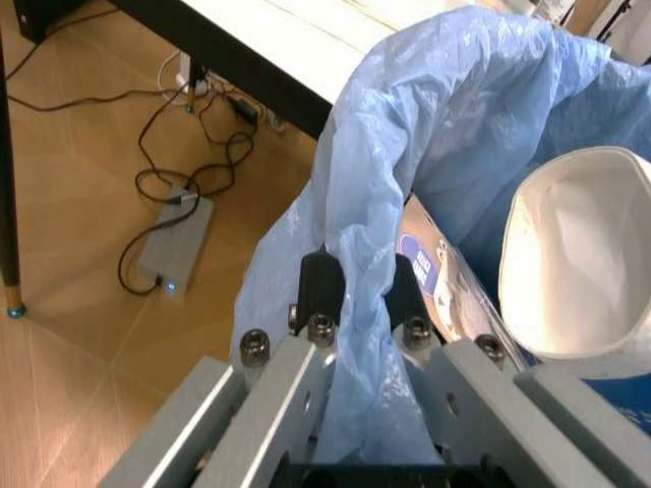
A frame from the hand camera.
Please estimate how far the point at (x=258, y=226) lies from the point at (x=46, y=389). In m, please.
0.658 meters
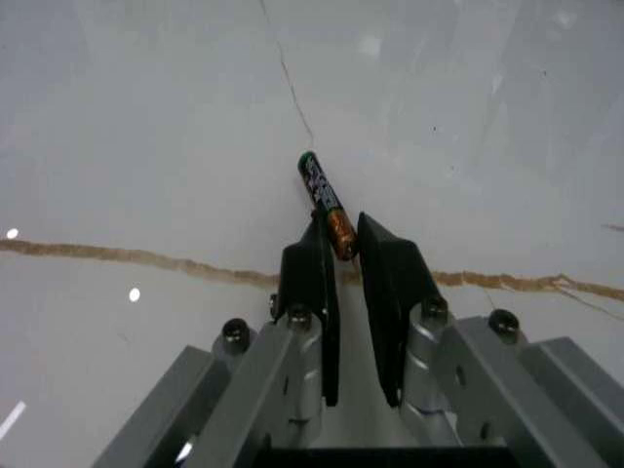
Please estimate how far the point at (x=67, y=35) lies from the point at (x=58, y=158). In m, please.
0.093 meters
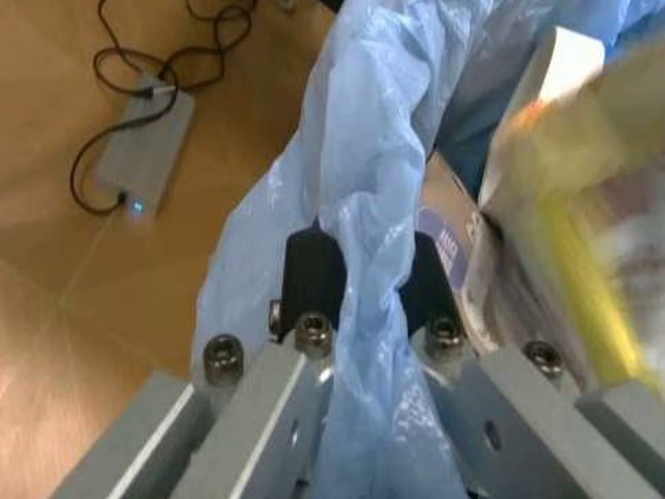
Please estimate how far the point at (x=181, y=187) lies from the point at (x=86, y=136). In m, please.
0.224 meters
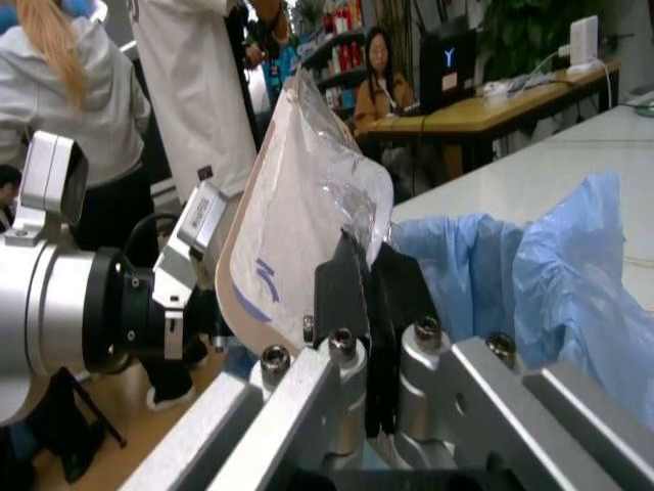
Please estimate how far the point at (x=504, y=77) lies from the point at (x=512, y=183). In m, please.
2.244 meters
